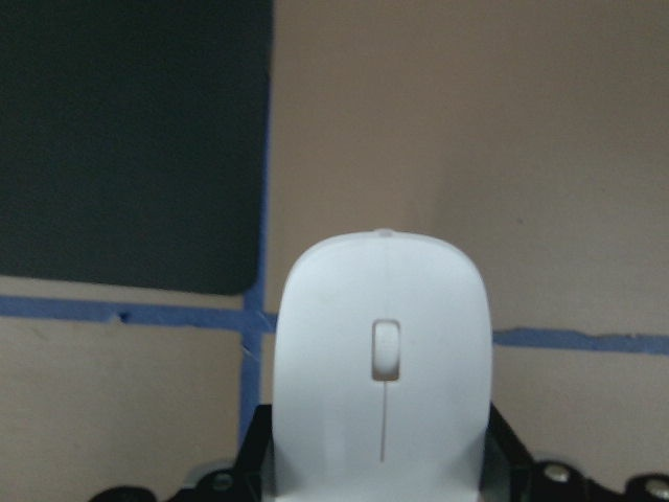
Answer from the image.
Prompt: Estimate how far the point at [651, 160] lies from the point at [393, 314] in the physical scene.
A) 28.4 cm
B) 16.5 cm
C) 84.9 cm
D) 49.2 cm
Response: B) 16.5 cm

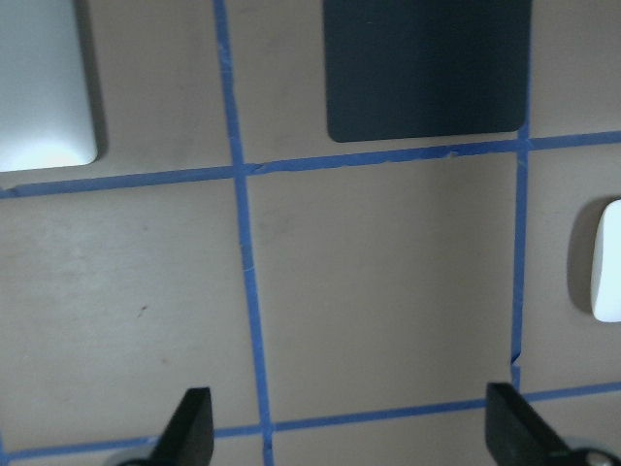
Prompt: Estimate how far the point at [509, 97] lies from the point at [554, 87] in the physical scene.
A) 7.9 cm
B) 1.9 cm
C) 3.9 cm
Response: C) 3.9 cm

